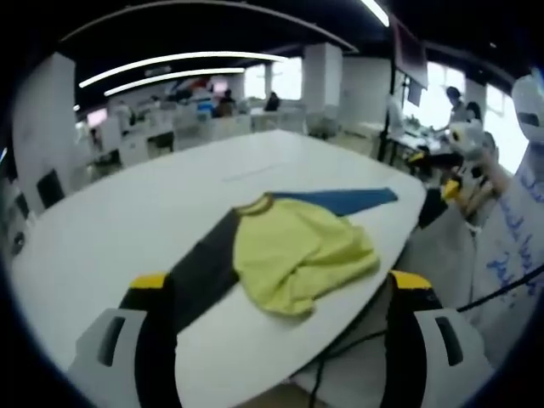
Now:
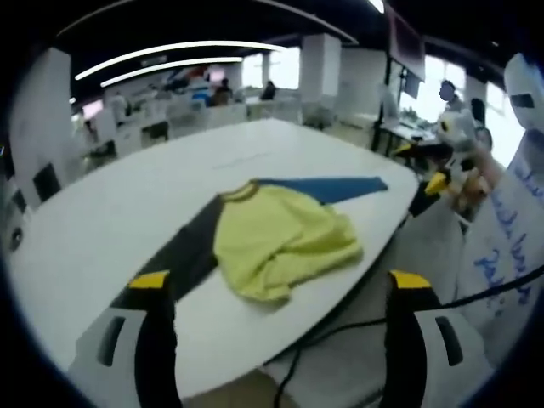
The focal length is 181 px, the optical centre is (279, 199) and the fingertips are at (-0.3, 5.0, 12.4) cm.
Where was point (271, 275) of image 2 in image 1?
[295, 289]
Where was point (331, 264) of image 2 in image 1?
[351, 276]
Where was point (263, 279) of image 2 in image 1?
[288, 293]
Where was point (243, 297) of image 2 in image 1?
[267, 312]
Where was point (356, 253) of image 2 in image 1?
[374, 264]
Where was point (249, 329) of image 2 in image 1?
[275, 342]
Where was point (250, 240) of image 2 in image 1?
[270, 255]
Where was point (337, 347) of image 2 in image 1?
[359, 357]
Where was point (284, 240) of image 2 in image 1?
[304, 254]
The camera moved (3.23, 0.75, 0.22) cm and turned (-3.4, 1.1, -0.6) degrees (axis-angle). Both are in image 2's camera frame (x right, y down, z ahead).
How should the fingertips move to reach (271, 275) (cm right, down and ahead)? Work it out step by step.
In image 1: (295, 289)
Lens distortion: too large to triangulate
Depth by eye ≈ 28.6 cm
Right of the camera ≈ -1.3 cm
Down from the camera ≈ 12.9 cm
Offset = (right, down, depth) − fingertips = (-1.3, 12.9, 28.6) − (-0.3, 5.0, 12.4) = (-1.0, 7.9, 16.2) cm
If I closed now, would that point be between the fingertips? no
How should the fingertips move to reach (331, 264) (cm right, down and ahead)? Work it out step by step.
In image 1: (351, 276)
Lens distortion: too large to triangulate
Depth by eye ≈ 30.4 cm
Right of the camera ≈ 9.6 cm
Down from the camera ≈ 11.9 cm
Offset = (right, down, depth) − fingertips = (9.6, 11.9, 30.4) − (-0.3, 5.0, 12.4) = (9.9, 6.9, 18.0) cm
If I closed now, would that point be between the fingertips? no
